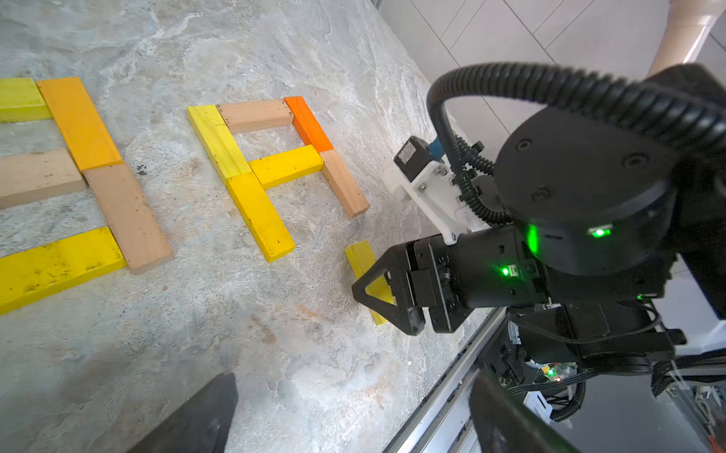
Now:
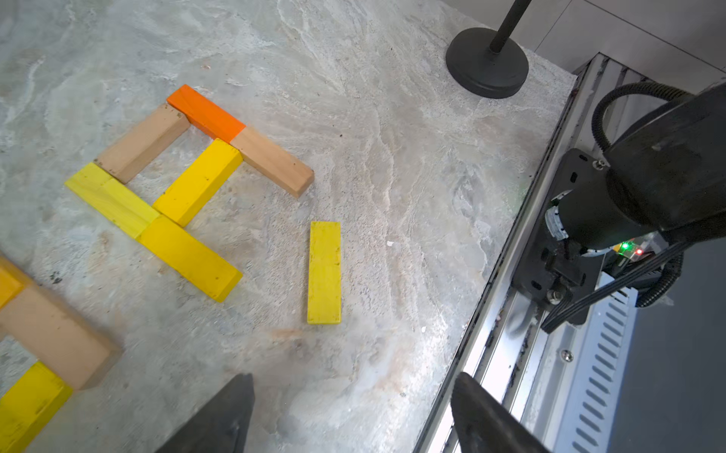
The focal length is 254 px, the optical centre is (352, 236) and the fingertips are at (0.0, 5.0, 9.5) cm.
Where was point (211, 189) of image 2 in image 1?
[292, 176]
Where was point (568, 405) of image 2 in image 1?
out of view
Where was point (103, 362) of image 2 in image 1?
[160, 258]
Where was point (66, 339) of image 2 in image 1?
[140, 222]
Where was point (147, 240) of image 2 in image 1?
[235, 184]
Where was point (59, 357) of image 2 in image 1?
[127, 234]
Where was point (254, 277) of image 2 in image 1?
[300, 257]
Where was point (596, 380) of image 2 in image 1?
out of view
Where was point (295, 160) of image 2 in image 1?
[360, 191]
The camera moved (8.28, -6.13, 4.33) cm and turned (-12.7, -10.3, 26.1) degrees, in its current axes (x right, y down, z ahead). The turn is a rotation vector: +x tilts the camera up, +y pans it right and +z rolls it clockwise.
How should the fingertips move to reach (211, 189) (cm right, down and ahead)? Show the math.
Match in image 1: (292, 176)
Lens distortion: small
Corrected for the turn = (292, 176) rotated by (12.7, 10.3, -26.1) degrees = (301, 142)
Disparity in x = 301 - 211 = 90 px
Pixels from centre = 301 - 352 = -51 px
Depth = (focal length * move right - pixels from centre * move ahead) / disparity = (254 * 8.28 - (-51) * 4.33) / 90 = (2103.12 - (-220.83)) / 90 = 2323.95 / 90 = 25.8 cm
Right of the camera: about -14.3 cm
Down from the camera: about -4.5 cm
Offset = (right, down, depth) - fingertips = (-14.3, -4.5, 25.8) - (0.0, 5.0, 9.5) = (-14.3, -9.5, 16.3) cm
Between the fingers? no
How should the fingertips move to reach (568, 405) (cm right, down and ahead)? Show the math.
Match in image 1: out of view, so can't triangulate
Depth: about 21.8 cm
Right of the camera: about 18.6 cm
Down from the camera: about 13.6 cm
Offset = (right, down, depth) - fingertips = (18.6, 13.6, 21.8) - (0.0, 5.0, 9.5) = (18.6, 8.6, 12.3) cm
Between the fingers? no
